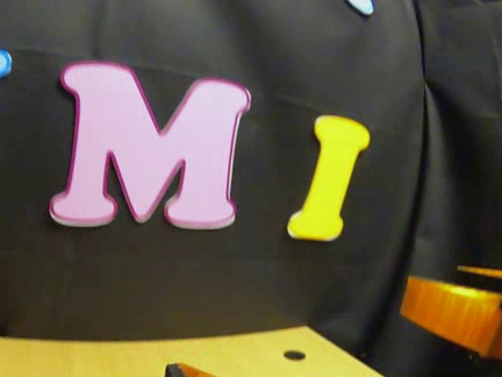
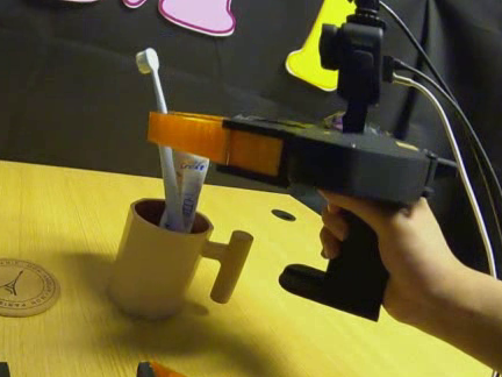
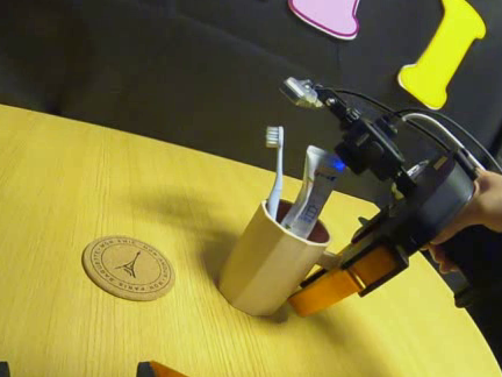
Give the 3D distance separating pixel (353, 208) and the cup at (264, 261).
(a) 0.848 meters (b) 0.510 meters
(b)
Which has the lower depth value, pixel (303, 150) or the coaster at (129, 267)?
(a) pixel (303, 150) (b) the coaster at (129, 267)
(b)
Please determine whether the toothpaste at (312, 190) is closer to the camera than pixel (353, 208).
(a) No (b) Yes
(b)
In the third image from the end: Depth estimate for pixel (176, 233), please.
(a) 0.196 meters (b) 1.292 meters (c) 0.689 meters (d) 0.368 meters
(c)
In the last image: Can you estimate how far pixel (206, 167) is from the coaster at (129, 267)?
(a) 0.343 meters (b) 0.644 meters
(a)
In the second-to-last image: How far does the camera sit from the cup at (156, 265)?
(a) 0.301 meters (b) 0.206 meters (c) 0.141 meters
(a)
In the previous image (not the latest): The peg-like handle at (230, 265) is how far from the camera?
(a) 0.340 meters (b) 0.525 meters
(a)
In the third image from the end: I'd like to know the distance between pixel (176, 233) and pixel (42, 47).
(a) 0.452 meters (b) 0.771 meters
(a)
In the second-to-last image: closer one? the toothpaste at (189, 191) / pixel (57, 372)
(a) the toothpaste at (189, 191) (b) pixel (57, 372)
(b)
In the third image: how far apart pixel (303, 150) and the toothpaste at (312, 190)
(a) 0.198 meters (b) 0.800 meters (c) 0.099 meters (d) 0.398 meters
(d)
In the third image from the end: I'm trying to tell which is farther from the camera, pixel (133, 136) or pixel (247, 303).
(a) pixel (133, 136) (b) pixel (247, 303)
(b)
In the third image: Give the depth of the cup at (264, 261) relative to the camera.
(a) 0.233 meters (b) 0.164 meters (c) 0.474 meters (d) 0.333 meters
(d)
